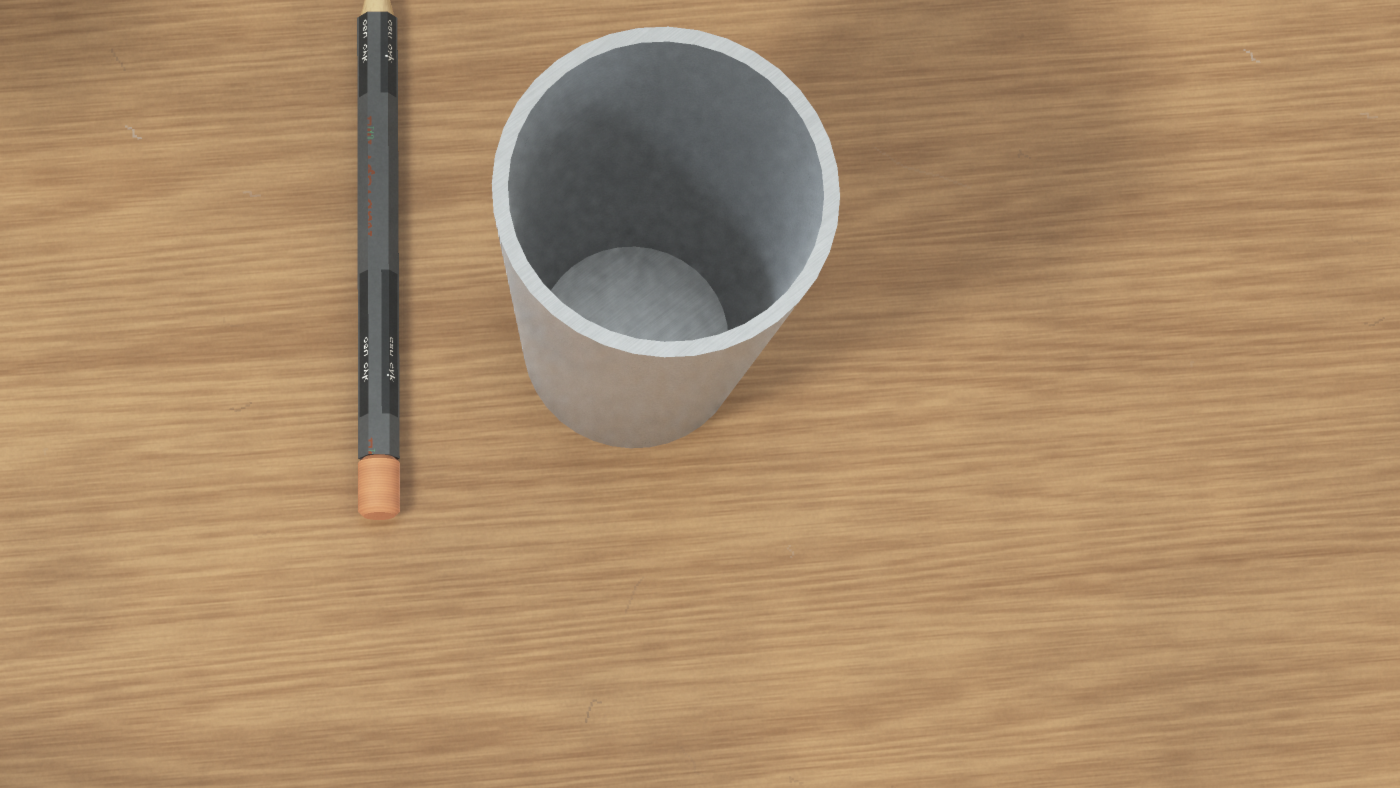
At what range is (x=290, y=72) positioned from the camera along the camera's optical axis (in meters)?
0.911

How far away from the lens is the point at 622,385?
0.829 m

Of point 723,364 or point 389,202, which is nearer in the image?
point 723,364

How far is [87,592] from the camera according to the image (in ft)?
2.875

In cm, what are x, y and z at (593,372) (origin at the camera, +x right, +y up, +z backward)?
(-2.0, 0.4, -82.6)

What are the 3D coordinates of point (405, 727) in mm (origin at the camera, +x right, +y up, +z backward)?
(-60, -68, -874)

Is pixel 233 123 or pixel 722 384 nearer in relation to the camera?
pixel 722 384

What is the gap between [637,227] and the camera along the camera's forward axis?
893 millimetres

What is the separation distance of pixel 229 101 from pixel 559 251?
0.264 feet

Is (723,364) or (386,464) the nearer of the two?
(723,364)

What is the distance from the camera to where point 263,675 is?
87.4cm

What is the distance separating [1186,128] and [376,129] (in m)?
0.174

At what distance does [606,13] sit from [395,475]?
0.373ft

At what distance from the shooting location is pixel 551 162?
0.842 m

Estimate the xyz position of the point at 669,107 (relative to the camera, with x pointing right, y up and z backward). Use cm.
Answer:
(-0.6, 5.6, -84.0)

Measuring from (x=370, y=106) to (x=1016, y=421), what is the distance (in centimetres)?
15.0

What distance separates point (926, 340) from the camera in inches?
35.66

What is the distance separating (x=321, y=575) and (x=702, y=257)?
10.3 centimetres

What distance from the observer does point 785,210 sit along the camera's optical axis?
839 millimetres

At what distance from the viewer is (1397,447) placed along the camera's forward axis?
0.908m

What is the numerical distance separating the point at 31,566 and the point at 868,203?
0.191 metres
